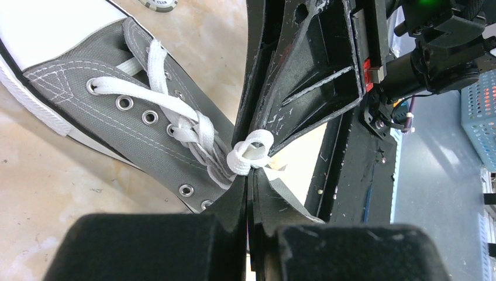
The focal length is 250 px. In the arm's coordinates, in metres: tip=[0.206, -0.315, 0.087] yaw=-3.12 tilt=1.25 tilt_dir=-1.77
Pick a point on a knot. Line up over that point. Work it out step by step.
Knot: pixel (247, 157)
Spot straight below the gripper: (202, 187)
Gap right in the image ≈ -0.012 m (measured parallel to the ground, though from here the point appears right of the landing spot)
Gap up in the image ≈ 0.005 m
Image right, in the arm's axes = (cos(yaw), sin(yaw)) = (cos(-3.12), sin(-3.12)) = (-1.000, -0.022)
Image up, in the arm's axes = (-sin(yaw), cos(yaw)) = (0.022, -1.000)
Move = gap right · image right + gap up · image up = -0.012 · (-1.000, -0.022) + 0.005 · (0.022, -1.000) = (0.012, -0.005) m
New position = tip + move = (0.206, -0.315) + (0.012, -0.005) = (0.218, -0.320) m
Length of the move = √(0.012² + (-0.005)²) = 0.013 m
Lined up already (within 0.02 m)? 0.013 < 0.02, so yes
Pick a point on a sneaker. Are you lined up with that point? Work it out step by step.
Sneaker: pixel (95, 77)
Spot straight below the gripper: (202, 187)
Gap right in the image ≈ -0.087 m
Gap up in the image ≈ 0.047 m
Image right, in the arm's axes = (cos(yaw), sin(yaw)) = (cos(-3.12), sin(-3.12)) = (-1.000, -0.022)
Image up, in the arm's axes = (-sin(yaw), cos(yaw)) = (0.022, -1.000)
Move = gap right · image right + gap up · image up = -0.087 · (-1.000, -0.022) + 0.047 · (0.022, -1.000) = (0.088, -0.045) m
New position = tip + move = (0.206, -0.315) + (0.088, -0.045) = (0.294, -0.360) m
Length of the move = √(0.088² + (-0.045)²) = 0.099 m
Lined up (within 0.02 m)? 0.099 ≥ 0.02, so no
